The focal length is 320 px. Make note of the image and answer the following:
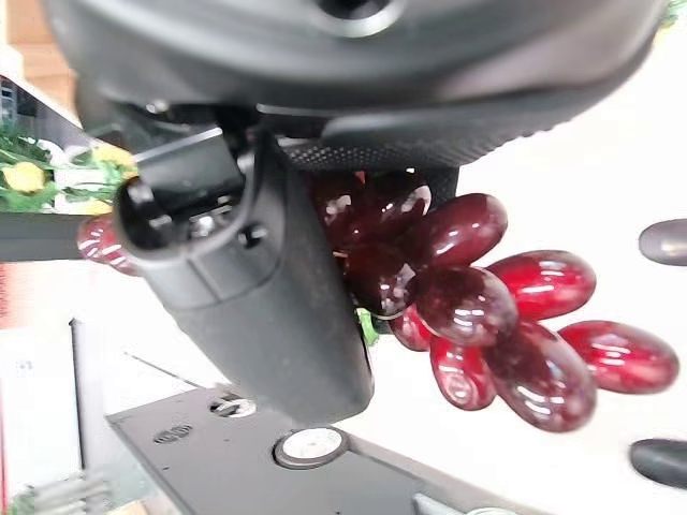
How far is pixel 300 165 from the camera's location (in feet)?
0.230

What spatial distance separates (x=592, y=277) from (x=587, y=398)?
0.038 meters

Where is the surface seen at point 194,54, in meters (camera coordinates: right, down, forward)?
(-0.018, -0.026, 0.039)

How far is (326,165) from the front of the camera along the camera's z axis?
2.79 inches

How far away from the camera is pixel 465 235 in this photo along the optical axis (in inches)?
3.60

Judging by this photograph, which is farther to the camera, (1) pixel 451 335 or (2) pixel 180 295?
(1) pixel 451 335

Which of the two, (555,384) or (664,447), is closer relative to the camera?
(555,384)

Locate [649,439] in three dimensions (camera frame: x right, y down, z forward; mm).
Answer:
(445, 250, 456)

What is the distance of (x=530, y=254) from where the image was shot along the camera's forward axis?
102 mm

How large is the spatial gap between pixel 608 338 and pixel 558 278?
0.071 feet

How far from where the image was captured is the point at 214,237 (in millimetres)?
46

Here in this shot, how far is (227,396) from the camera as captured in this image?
1221mm

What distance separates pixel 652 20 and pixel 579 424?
0.081 meters

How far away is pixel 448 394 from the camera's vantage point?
100mm

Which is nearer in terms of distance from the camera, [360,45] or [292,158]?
[360,45]

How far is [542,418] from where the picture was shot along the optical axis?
78 millimetres
